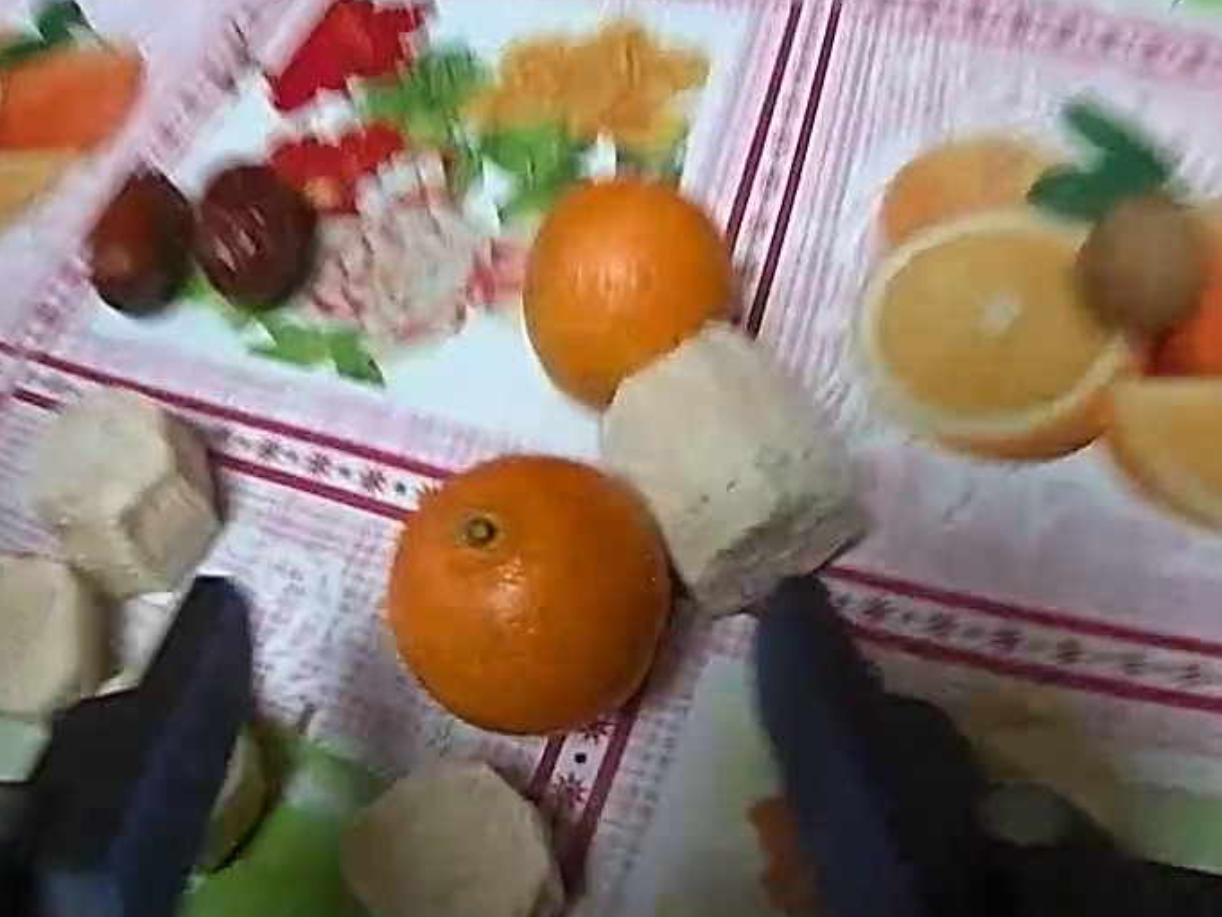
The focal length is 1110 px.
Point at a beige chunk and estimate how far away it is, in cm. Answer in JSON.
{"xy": [734, 471], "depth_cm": 12.7}
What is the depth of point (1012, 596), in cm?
13.5
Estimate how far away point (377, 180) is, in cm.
20.0
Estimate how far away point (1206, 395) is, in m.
0.144
